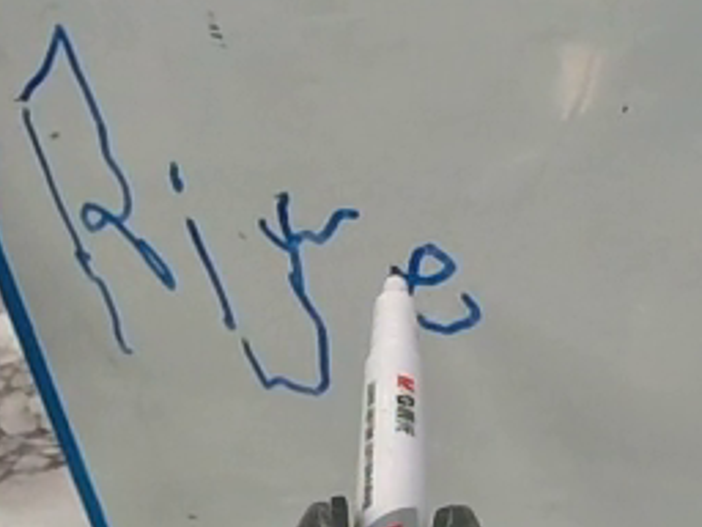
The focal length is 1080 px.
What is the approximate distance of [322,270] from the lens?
9.33 inches

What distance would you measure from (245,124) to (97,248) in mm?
58

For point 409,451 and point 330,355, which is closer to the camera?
point 409,451

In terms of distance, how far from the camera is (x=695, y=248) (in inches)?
7.74

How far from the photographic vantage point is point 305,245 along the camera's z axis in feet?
0.776

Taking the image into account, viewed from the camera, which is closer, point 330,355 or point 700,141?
point 700,141

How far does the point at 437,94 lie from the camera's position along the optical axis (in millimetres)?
206

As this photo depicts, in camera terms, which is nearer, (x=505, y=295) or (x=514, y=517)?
(x=505, y=295)

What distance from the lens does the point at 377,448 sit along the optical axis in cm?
15.4

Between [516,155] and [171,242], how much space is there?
0.088 m

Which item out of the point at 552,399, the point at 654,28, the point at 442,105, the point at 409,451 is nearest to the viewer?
the point at 409,451

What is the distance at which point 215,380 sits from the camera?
26.9 centimetres

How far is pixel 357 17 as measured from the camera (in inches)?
8.09

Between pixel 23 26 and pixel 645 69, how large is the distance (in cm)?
13.3

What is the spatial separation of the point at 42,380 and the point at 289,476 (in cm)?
7.5

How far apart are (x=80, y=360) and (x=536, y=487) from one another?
124mm

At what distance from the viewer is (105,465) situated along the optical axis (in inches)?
11.95

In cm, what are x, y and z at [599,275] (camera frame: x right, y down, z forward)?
(4.8, 0.2, 20.8)

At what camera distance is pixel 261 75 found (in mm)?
220

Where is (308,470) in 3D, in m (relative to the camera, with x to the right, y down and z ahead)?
(-0.011, 0.052, 0.270)

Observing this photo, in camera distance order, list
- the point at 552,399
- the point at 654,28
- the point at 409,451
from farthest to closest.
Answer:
the point at 552,399
the point at 654,28
the point at 409,451

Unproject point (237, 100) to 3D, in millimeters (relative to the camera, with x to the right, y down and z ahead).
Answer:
(-23, -32, 226)

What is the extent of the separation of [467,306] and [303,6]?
0.221ft
